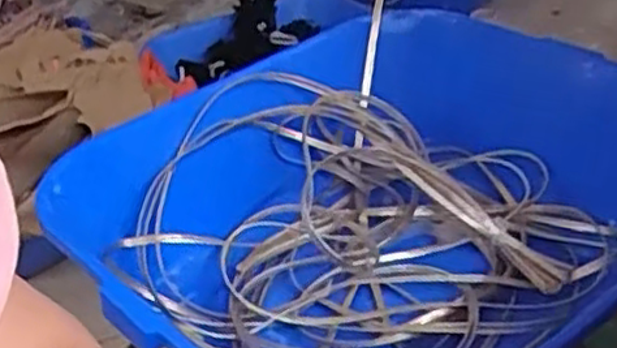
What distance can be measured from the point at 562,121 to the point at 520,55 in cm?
10.0

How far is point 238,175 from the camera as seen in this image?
1.099 meters

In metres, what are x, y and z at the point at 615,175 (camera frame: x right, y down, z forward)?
(0.374, 0.002, 1.077)

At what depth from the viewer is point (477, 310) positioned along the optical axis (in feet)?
2.826

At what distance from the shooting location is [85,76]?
76.19 inches

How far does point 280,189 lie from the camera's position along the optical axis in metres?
1.084

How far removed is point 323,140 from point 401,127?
10.3cm

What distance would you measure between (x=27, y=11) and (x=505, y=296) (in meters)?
2.044

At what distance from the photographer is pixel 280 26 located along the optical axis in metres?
2.502

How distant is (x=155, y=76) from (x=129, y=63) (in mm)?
223

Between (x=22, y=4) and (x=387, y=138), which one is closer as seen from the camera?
(x=387, y=138)

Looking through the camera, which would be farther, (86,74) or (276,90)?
(86,74)

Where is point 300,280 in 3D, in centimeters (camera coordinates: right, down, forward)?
(-1.0, 11.9, 95.8)

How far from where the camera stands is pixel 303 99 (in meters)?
1.045

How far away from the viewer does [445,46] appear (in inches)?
44.78

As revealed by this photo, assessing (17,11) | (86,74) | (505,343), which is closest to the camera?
(505,343)

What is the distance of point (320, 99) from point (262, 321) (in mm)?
295

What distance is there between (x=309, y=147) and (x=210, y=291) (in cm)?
24.5

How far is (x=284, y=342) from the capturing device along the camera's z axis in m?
0.883

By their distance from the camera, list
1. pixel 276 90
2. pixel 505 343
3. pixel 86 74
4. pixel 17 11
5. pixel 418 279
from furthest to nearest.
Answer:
1. pixel 17 11
2. pixel 86 74
3. pixel 276 90
4. pixel 418 279
5. pixel 505 343

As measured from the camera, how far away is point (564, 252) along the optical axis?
96.6 cm

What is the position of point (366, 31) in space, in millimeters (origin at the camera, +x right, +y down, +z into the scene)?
(79, -195, 1192)

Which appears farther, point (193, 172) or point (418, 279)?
point (193, 172)
